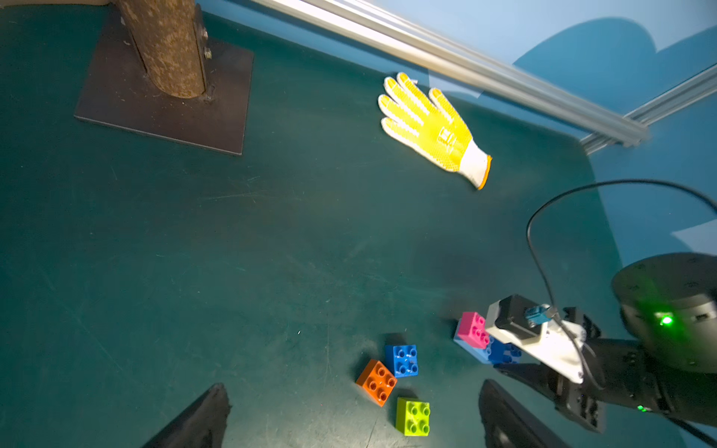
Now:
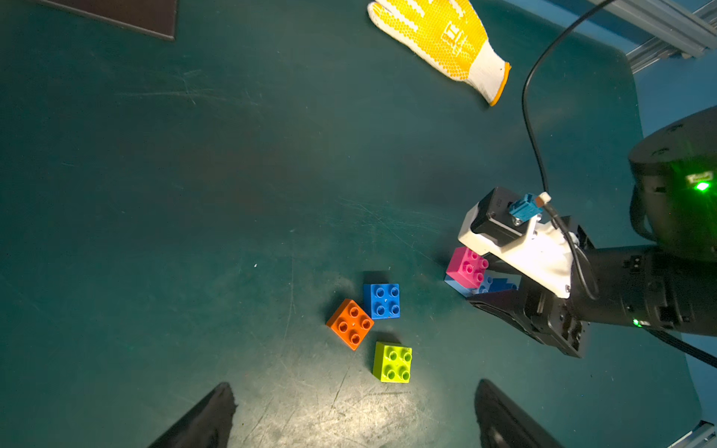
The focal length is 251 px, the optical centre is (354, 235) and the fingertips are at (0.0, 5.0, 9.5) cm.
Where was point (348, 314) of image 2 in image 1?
[377, 374]
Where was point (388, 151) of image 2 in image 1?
[401, 231]
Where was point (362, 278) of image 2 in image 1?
[384, 340]
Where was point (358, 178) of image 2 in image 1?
[378, 254]
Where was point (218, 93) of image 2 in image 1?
[272, 193]
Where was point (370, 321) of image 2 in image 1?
[394, 379]
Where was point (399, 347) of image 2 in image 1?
[418, 402]
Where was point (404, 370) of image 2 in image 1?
[424, 424]
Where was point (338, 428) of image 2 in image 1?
out of view
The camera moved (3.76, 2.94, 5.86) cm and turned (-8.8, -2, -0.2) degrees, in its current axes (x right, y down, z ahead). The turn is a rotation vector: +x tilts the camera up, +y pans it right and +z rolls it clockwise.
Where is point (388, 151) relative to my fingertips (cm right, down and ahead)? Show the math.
Same point in image 1: (401, 231)
Lens distortion: small, but non-square pixels can throw off triangulation
Depth by eye ≈ 28.3 cm
Right of the camera ≈ 3.8 cm
Down from the camera ≈ -8.9 cm
Offset = (right, down, depth) − fingertips = (3.8, -8.9, 28.3) − (0.0, 5.0, 9.5) = (3.8, -13.9, 18.8) cm
Between the fingers? no
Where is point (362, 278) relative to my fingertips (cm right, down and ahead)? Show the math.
Same point in image 1: (384, 340)
Lens distortion: small
Corrected for the turn = (384, 340) rotated by (8.8, 2, 0.2) degrees = (391, 298)
Shift in x = 391 − 362 = 29 px
Pixels from centre = 391 − 354 = 37 px
Depth = (focal length × move right − pixels from centre × move ahead) / shift = (251 × 3.76 − 37 × 5.86) / 29 = (943.76 − 216.82) / 29 = 726.94 / 29 = 25.1 cm
Right of the camera ≈ 0.8 cm
Down from the camera ≈ 4.0 cm
Offset = (right, down, depth) − fingertips = (0.8, 4.0, 25.1) − (0.0, 5.0, 9.5) = (0.8, -1.0, 15.6) cm
Between the fingers? no
